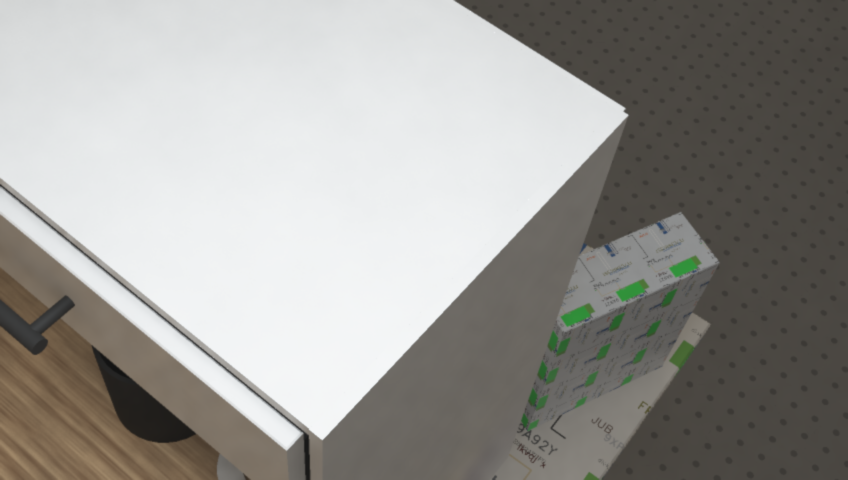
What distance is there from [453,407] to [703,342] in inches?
48.47

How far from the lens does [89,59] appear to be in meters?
0.650

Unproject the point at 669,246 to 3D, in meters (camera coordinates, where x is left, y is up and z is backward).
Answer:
(-0.219, -0.006, -0.995)

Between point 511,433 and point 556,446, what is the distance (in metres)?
0.104

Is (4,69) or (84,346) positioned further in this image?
(84,346)

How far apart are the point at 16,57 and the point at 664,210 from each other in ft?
5.036

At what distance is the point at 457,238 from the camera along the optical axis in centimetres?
60.0

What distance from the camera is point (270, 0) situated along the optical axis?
686mm

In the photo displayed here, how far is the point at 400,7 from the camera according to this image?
27.20 inches

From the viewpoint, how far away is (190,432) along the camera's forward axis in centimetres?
73.6

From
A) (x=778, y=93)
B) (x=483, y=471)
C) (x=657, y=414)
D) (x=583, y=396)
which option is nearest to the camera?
(x=483, y=471)

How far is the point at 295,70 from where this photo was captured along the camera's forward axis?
25.86 inches

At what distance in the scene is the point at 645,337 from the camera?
1.056 meters

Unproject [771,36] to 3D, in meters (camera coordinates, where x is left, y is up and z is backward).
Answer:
(-0.712, 0.417, -2.288)

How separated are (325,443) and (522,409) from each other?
0.471m

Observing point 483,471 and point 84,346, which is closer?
point 84,346

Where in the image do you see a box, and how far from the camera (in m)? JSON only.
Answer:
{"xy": [620, 315], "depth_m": 0.973}

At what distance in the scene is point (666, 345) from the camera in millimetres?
1109
